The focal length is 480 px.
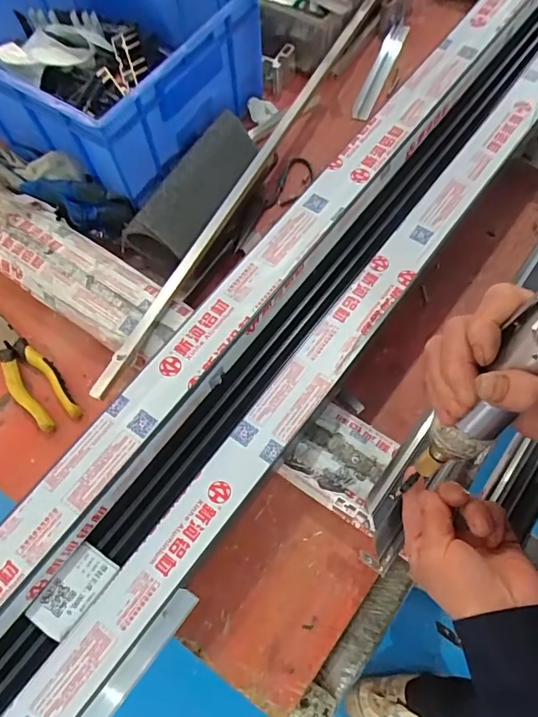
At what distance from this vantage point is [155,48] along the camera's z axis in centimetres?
81.9

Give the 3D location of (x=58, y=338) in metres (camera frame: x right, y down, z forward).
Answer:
(-0.260, -0.019, 0.610)

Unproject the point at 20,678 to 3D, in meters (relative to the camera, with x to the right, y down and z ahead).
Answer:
(-0.188, 0.244, 0.335)

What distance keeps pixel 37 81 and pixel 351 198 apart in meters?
0.509

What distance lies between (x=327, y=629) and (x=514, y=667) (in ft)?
0.714

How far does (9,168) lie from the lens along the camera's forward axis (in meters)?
0.681

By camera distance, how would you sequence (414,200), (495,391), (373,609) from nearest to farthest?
(495,391) < (373,609) < (414,200)

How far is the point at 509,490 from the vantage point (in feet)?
1.375

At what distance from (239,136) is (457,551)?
1.796 feet

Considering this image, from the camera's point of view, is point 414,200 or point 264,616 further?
point 414,200

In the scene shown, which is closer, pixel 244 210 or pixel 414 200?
pixel 414 200

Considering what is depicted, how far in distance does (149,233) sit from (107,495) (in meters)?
0.328

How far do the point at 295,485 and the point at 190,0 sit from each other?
0.662 m

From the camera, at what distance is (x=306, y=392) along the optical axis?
0.434 metres

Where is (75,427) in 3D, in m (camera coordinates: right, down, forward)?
(-0.220, 0.083, 0.546)

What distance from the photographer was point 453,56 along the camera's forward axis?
1.913 ft

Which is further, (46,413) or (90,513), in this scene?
(46,413)

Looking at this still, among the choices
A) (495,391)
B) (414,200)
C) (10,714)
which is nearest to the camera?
(495,391)

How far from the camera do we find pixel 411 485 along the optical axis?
0.397m

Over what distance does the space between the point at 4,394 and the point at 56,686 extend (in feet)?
1.154

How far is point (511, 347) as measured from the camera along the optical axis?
0.940 ft

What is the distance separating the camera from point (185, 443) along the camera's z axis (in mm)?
416

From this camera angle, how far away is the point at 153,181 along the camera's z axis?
0.668m
